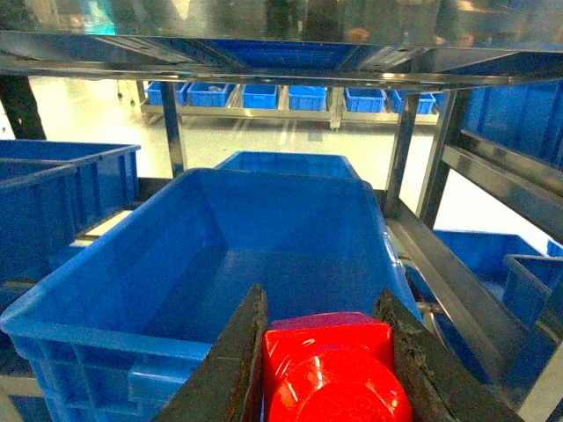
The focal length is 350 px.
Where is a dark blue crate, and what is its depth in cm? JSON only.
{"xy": [104, 186], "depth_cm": 90.9}
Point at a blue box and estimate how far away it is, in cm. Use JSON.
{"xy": [163, 303], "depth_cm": 52.5}
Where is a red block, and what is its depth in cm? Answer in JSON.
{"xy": [329, 367], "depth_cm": 6.8}
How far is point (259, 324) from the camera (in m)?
0.083
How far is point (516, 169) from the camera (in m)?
0.692
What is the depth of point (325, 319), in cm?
8.2
